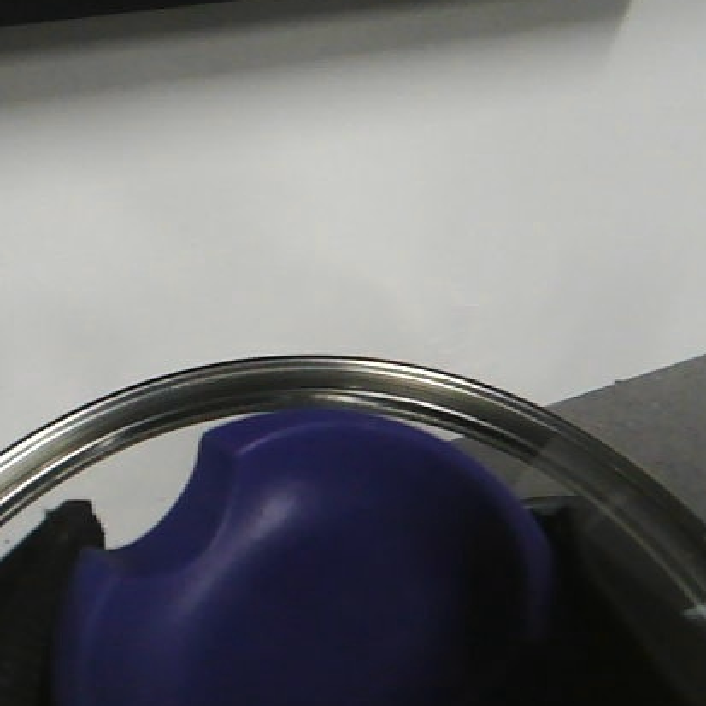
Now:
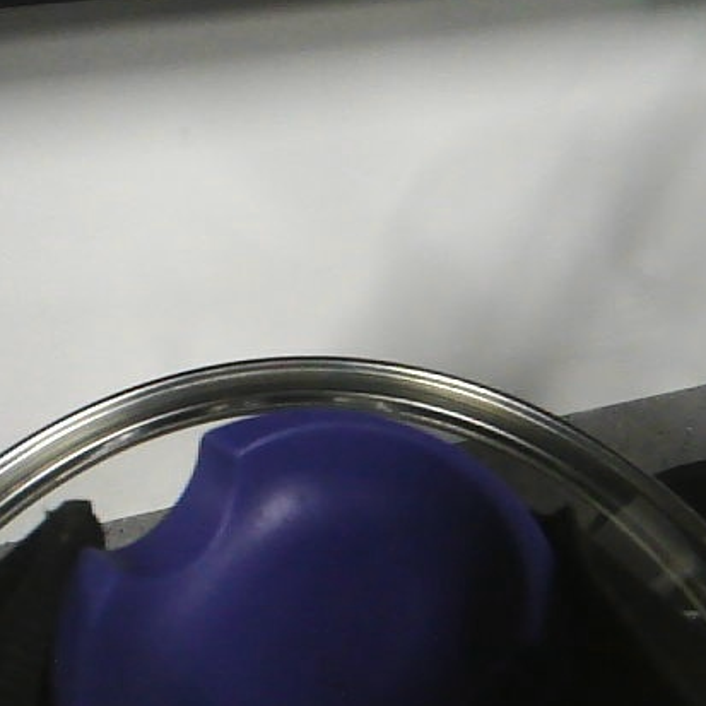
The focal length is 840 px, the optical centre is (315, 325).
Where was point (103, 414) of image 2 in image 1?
moved
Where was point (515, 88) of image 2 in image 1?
[298, 124]
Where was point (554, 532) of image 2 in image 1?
on the gripper
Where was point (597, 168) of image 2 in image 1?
[393, 201]
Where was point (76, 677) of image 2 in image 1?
on the gripper
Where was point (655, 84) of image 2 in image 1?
[440, 116]
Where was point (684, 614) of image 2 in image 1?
on the gripper
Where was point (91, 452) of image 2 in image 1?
moved
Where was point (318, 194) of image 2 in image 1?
[98, 243]
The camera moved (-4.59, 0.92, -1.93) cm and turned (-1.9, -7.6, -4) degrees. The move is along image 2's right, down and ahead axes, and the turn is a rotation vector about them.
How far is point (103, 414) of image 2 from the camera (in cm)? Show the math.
Same point in image 1: it moved, so can't triangulate
Depth by eye ≈ 16.3 cm
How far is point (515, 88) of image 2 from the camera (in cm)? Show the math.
Same point in image 1: (298, 124)
Lens distortion: small
With the camera's turn undone = (298, 124) rotated by (1.9, 7.6, 4) degrees = (425, 96)
Shift in x = 425 - 515 = -90 px
Pixels from centre = 425 - 315 = 110 px
Depth = (focal length * move right - pixels from centre * move ahead) / shift = (840 * (-4.59) - 110 * (-1.93)) / (-90) = (-3855.6 - (-212.3)) / (-90) = -3643.3 / (-90) = 40.5 cm
